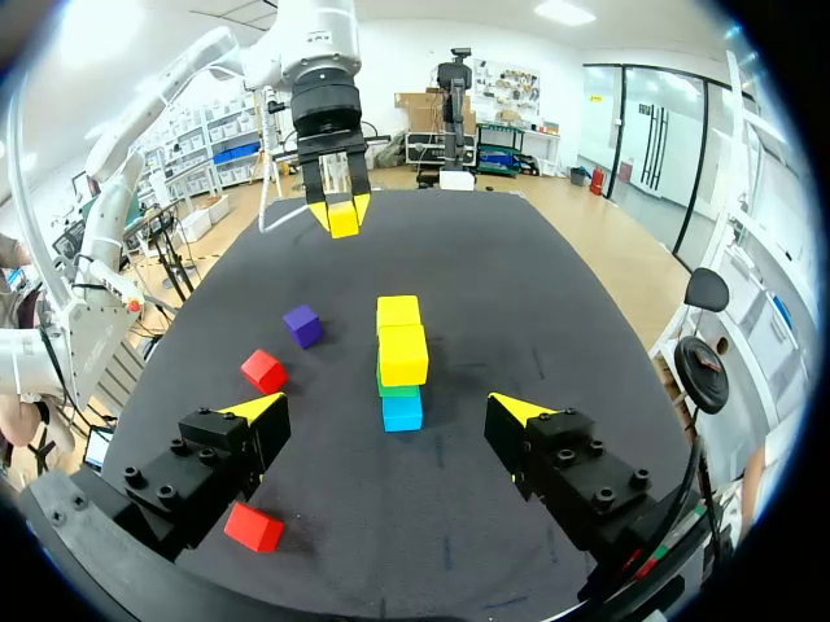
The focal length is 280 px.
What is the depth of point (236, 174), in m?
3.510
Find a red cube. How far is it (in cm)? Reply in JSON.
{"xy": [263, 369], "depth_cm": 22.9}
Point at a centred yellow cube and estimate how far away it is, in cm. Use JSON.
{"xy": [405, 357], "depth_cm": 16.7}
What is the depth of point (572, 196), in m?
2.867
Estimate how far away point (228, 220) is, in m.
2.531
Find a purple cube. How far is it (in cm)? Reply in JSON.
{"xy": [304, 324], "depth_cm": 27.3}
